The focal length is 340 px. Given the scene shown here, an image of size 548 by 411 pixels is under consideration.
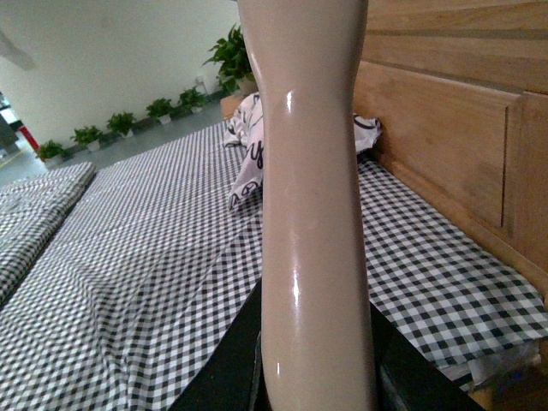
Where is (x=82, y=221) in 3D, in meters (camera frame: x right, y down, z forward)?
(-0.665, 0.041, 1.177)

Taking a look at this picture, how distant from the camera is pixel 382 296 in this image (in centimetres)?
50.7

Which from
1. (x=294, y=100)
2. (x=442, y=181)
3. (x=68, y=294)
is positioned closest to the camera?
(x=294, y=100)

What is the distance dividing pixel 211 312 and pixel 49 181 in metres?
1.34

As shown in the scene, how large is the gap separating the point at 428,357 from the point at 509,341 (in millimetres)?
95

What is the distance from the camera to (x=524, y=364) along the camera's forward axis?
16.68 inches

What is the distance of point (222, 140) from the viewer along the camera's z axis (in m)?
1.41

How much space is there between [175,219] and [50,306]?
0.35 m

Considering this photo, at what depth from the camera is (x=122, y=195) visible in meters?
1.26

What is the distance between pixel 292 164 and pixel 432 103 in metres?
0.56

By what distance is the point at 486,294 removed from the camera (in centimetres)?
45.4

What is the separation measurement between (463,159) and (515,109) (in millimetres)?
127

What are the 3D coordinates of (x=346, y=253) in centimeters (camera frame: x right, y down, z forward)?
(1.6, 0.9, 7.5)

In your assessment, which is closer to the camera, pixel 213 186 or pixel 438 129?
pixel 438 129

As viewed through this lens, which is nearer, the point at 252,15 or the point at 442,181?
the point at 252,15

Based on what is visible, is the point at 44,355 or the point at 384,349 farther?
the point at 44,355

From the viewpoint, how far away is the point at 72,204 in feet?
4.39

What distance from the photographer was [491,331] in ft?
1.38

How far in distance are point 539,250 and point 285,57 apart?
482 mm

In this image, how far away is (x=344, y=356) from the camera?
0.218ft

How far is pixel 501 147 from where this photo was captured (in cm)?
44.0

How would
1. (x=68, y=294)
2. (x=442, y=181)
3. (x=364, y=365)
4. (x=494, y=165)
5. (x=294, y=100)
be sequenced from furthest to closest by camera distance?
1. (x=68, y=294)
2. (x=442, y=181)
3. (x=494, y=165)
4. (x=294, y=100)
5. (x=364, y=365)

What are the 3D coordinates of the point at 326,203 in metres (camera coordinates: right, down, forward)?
(0.012, -0.001, 0.078)
